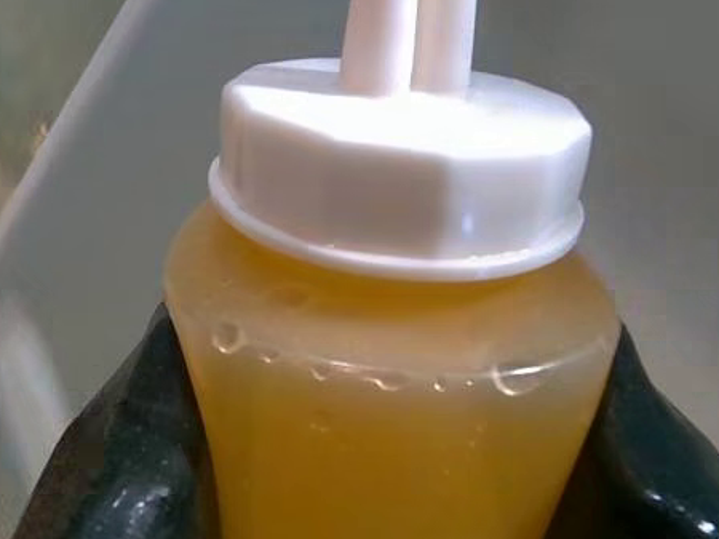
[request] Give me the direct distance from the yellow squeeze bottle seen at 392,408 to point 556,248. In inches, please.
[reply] 1.2 inches.
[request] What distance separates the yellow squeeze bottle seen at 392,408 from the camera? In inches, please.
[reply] 2.2 inches.
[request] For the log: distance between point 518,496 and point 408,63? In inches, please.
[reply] 1.7 inches.
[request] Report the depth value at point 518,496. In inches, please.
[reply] 2.5 inches.
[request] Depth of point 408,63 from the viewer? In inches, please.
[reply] 2.4 inches.
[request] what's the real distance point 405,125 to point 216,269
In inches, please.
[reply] 0.9 inches.
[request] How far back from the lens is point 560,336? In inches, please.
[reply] 2.5 inches.
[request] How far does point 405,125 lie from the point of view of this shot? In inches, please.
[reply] 2.2 inches.
